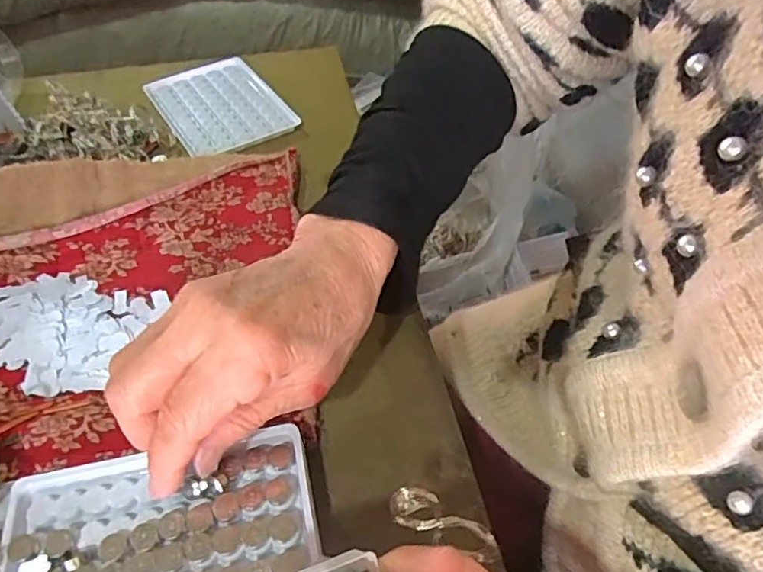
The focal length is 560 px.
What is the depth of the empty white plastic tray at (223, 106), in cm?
47.8
